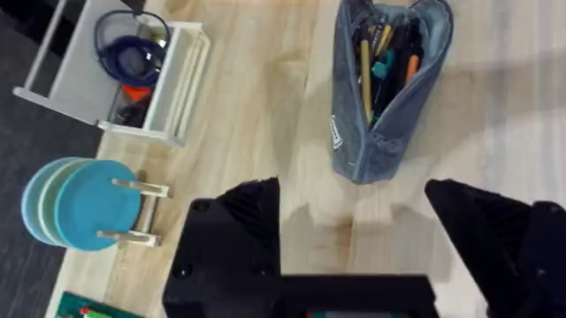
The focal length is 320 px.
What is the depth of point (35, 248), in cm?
161.3
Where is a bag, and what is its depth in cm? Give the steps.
Pixel: (370, 147)
Opposite edges: (333, 89), (429, 92)
Size in pixels = sqrt((429 - 333)^2 + (92 - 89)^2) = 96 px
Actual size: about 10.2 cm
Depth = focal length * actual size / size in pixels = 320 * 10.2 / 96 = 34.0 cm
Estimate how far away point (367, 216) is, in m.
0.39
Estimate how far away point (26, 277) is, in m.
1.58
